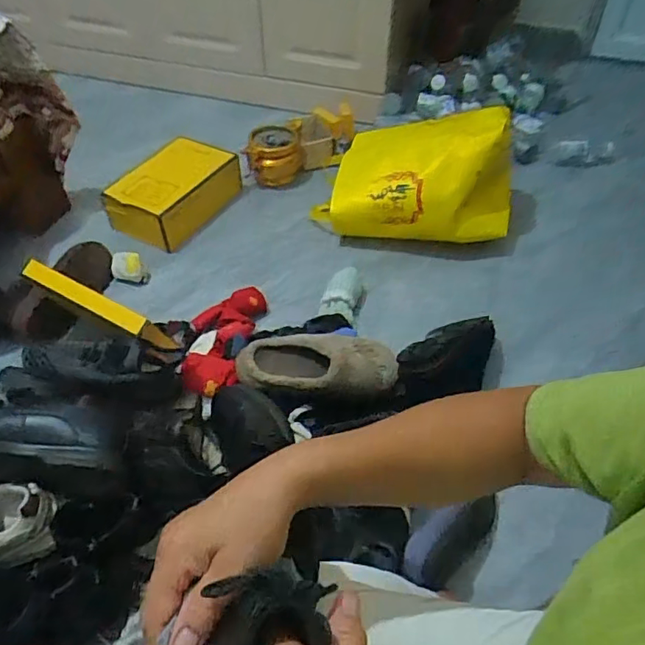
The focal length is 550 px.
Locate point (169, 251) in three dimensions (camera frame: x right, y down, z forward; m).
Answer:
(-0.353, -0.164, 1.280)

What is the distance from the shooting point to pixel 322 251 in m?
1.25

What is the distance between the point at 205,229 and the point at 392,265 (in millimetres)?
440

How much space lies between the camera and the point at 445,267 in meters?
1.20

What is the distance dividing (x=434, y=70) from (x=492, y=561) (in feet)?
4.76

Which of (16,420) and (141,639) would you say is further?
(16,420)

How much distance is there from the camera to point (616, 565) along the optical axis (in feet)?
0.94

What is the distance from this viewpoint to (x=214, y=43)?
1580mm

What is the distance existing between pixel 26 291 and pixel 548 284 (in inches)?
41.82

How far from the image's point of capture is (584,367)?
3.357 feet

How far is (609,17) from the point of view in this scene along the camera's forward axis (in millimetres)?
1772

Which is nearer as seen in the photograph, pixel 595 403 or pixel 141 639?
pixel 141 639

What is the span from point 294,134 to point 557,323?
2.437ft

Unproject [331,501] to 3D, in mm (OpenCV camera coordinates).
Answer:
(6, 122, 379)

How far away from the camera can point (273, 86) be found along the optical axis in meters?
1.55

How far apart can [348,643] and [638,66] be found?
214.4 centimetres

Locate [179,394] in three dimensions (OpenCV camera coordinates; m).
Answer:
(-0.218, 0.109, 0.844)

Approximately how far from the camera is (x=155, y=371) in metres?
0.84

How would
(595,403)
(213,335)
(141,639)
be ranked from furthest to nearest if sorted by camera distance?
(213,335) > (595,403) > (141,639)

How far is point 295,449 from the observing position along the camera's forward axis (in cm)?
36.9

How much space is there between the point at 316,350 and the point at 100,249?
21.55 inches

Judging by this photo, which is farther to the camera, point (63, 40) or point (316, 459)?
point (63, 40)

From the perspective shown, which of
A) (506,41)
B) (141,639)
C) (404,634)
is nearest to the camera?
(141,639)
